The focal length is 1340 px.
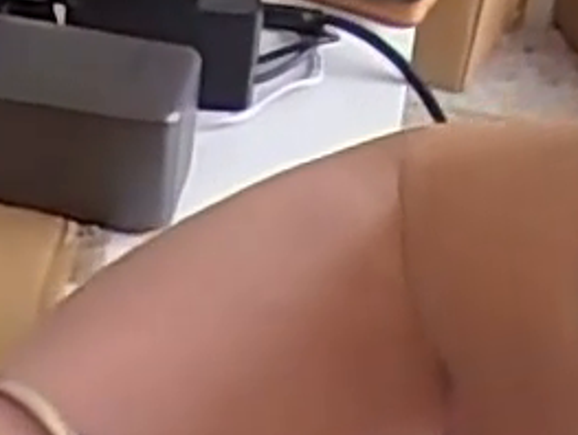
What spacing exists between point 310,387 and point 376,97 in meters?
0.28

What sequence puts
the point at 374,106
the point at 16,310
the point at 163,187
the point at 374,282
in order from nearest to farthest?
the point at 374,282 → the point at 16,310 → the point at 163,187 → the point at 374,106

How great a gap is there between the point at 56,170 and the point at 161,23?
85 mm

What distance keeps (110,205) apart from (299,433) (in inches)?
6.99

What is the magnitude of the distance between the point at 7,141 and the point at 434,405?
0.638ft

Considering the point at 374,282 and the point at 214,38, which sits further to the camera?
the point at 214,38

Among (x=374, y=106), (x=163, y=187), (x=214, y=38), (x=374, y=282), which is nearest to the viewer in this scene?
(x=374, y=282)

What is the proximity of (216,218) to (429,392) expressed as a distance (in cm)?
6.6

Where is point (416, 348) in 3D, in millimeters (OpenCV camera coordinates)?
(29, 30, 312)

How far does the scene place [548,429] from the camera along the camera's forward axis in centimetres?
31.3

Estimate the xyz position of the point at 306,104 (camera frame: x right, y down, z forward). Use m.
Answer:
(0.007, -0.047, 0.554)

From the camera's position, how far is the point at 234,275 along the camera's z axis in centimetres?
31.1

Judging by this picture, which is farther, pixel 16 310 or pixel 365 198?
pixel 16 310

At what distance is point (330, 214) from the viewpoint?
1.061 feet

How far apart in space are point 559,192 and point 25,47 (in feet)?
0.71

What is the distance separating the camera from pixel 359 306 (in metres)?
0.31

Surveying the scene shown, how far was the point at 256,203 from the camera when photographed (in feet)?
1.09

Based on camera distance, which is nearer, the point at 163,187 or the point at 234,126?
the point at 163,187

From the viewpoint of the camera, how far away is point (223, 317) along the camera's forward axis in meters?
0.30

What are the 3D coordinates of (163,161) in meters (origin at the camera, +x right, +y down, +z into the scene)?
(-0.043, -0.019, 0.453)

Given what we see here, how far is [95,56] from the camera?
1.517ft

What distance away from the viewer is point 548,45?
2.35m

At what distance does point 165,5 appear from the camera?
0.51 meters
